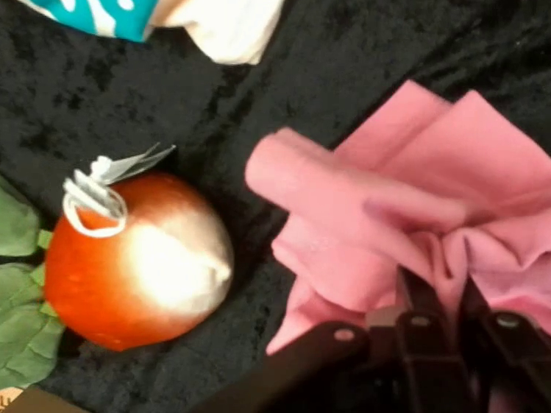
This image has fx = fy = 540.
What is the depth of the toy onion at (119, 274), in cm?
21.7
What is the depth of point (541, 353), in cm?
11.3
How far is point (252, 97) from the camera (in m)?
0.25
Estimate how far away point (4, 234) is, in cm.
27.5
